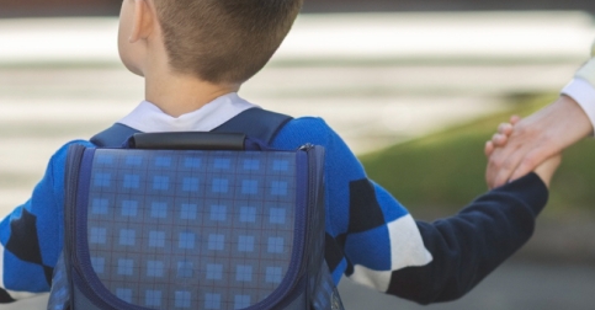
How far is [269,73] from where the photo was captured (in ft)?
39.4

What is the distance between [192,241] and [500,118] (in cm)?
779

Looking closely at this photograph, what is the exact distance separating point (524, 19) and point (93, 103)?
21.6 feet

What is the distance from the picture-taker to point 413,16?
708 inches

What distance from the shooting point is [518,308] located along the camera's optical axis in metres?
6.27

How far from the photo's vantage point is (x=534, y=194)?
91.0 inches

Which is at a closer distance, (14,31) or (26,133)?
(26,133)

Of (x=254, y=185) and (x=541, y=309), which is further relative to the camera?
(x=541, y=309)

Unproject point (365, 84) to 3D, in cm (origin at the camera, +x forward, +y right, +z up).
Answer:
(1144, 50, 53)

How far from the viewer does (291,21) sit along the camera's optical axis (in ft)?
6.86

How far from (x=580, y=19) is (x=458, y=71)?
16.6 ft

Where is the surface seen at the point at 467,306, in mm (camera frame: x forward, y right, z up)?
(6266, 695, -623)

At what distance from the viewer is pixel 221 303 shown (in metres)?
1.88

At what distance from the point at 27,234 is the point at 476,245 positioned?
628 millimetres

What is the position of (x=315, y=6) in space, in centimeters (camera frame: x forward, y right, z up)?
(2125, 25, 206)

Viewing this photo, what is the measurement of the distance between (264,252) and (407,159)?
21.3 feet

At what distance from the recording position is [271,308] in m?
1.88

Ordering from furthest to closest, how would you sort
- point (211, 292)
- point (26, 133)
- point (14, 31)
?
point (14, 31), point (26, 133), point (211, 292)

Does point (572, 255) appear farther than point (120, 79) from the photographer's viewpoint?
No

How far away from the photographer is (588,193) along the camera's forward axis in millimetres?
7691

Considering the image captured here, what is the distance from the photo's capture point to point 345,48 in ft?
43.1

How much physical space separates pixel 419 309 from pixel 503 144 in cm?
395

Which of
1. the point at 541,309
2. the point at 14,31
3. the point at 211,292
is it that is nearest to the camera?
the point at 211,292
